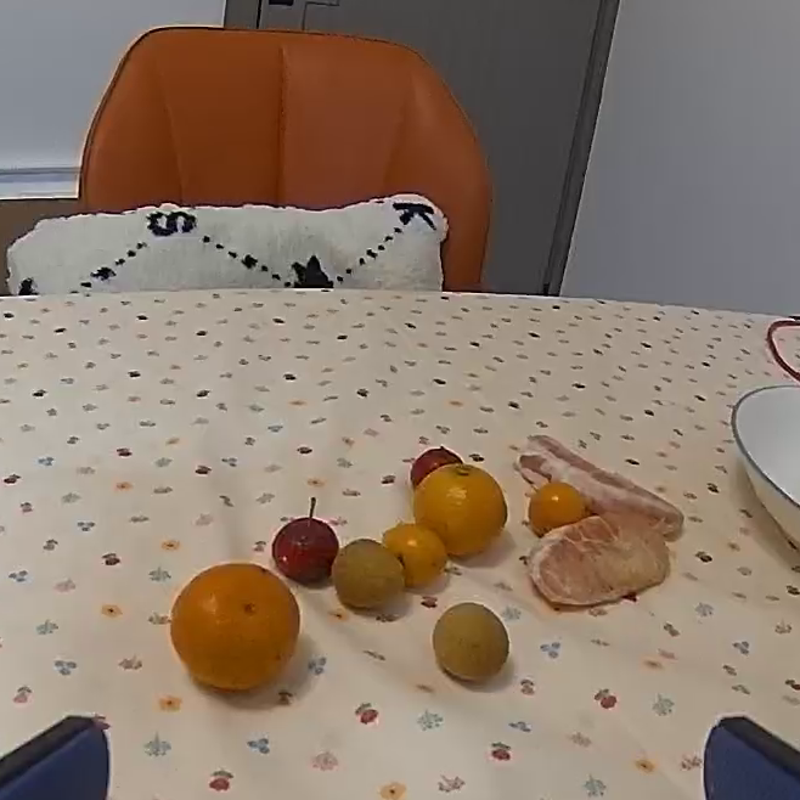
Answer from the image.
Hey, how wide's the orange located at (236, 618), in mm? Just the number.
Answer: 43
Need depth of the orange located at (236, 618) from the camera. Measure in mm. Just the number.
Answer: 284
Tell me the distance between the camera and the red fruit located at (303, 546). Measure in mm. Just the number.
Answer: 349
